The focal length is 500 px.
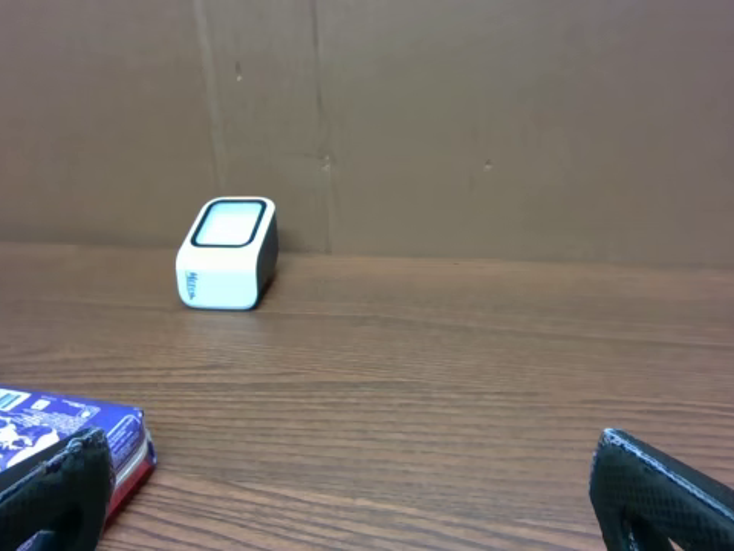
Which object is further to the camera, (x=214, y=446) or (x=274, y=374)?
(x=274, y=374)

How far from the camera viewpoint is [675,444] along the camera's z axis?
0.341m

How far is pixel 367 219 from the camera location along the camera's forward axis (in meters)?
0.637

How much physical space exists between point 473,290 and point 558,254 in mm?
136

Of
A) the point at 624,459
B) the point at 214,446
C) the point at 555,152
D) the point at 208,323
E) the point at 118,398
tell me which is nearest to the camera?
the point at 624,459

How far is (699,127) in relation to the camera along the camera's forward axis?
1.734 ft

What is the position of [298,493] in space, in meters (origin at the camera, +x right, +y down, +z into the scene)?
(-0.043, 0.137, 0.311)

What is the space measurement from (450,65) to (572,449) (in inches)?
16.02

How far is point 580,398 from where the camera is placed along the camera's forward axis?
15.24 inches

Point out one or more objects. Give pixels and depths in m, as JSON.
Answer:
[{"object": "cardboard wall", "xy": [476, 123], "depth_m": 0.566}]

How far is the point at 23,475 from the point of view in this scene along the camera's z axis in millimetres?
71

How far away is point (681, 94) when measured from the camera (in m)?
0.518

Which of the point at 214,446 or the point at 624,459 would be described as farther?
the point at 214,446

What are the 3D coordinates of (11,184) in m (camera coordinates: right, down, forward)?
(-0.532, -0.136, 0.716)

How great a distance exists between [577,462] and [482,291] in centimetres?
24.4

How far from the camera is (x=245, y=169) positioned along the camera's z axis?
0.639 meters

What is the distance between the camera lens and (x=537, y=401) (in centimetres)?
38.5

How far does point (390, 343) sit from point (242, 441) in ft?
0.544
